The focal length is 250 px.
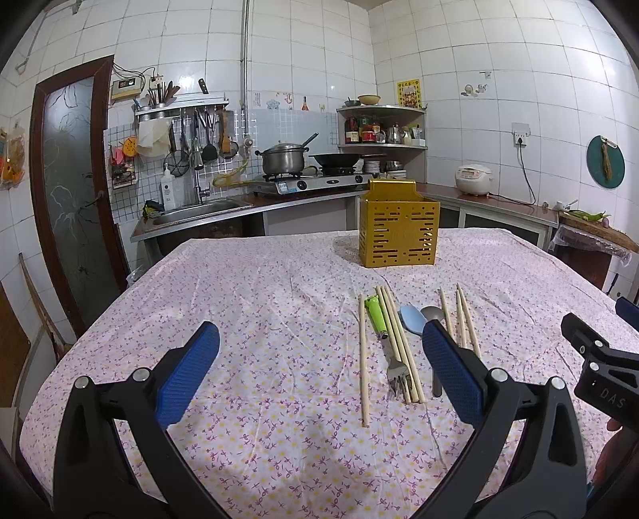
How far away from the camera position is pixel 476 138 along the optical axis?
4.617 feet

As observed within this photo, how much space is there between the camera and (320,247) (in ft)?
1.871

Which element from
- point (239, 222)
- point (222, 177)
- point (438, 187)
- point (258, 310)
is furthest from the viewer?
point (438, 187)

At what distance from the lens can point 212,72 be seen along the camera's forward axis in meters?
1.163

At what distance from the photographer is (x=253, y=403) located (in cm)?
19.7

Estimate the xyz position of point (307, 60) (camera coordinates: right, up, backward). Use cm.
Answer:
(-8.8, 153.1, -150.7)

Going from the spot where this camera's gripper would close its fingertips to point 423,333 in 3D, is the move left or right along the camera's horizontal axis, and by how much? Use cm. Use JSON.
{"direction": "right", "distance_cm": 5.1}

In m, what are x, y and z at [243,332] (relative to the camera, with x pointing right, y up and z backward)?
(-0.098, -0.101, -0.301)

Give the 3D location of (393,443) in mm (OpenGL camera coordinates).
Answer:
(62, -156, -153)

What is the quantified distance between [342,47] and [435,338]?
2434 millimetres

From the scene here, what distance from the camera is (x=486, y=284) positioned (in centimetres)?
37.7

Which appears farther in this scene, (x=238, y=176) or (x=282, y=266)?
(x=238, y=176)

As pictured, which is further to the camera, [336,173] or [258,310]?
[336,173]

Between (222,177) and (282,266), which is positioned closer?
(282,266)

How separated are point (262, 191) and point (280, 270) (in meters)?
0.979

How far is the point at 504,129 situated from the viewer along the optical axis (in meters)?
1.200

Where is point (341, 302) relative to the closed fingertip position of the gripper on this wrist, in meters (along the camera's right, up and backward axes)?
(0.034, -0.036, -0.235)

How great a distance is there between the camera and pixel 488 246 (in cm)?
54.6

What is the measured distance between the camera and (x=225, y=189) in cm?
146.1

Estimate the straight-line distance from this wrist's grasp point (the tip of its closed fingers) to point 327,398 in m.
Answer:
0.128

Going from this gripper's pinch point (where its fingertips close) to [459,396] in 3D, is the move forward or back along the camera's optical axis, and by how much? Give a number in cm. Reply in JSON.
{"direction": "back", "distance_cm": 6.4}

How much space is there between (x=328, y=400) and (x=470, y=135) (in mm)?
1970

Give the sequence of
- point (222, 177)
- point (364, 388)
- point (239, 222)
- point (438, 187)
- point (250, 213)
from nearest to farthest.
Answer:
point (364, 388) → point (250, 213) → point (239, 222) → point (222, 177) → point (438, 187)

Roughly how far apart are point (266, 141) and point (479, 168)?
142.9 cm

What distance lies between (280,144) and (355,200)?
539 mm

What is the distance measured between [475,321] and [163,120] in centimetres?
154.8

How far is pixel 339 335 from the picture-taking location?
295 mm
